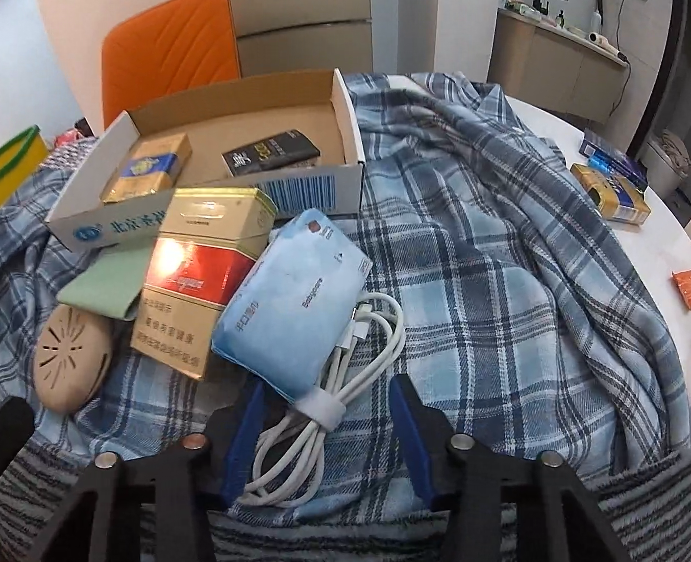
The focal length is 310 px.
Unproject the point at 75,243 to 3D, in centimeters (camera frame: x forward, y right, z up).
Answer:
(17.5, -20.7, 3.4)

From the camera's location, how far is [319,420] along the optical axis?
4.43 inches

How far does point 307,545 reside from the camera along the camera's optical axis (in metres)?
0.082

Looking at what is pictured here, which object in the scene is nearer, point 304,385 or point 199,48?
point 304,385

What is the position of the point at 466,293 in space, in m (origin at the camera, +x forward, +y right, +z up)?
(0.162, 0.066, -0.006)

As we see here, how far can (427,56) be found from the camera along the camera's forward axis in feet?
3.085

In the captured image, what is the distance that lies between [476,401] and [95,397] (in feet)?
0.658

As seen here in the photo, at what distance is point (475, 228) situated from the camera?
0.181 meters

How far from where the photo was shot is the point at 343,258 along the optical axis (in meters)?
0.142

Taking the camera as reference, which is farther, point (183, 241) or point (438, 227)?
point (438, 227)

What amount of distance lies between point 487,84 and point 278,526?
0.437 m

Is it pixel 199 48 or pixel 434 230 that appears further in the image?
pixel 199 48

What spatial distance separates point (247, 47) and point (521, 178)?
3.111 feet

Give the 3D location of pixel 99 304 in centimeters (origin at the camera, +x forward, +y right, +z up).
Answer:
(12.8, -13.0, -1.1)

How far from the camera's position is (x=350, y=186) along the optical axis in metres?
0.176

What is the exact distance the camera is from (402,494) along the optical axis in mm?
106

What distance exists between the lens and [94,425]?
110mm

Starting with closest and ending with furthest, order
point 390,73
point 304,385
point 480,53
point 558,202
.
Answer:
point 304,385 < point 558,202 < point 480,53 < point 390,73

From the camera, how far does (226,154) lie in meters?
0.209

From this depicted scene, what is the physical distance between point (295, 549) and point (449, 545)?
2.78 inches

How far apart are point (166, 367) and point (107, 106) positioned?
705mm

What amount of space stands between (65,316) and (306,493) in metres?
0.181

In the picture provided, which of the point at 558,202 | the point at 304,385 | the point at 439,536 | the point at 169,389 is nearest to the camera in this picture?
the point at 439,536
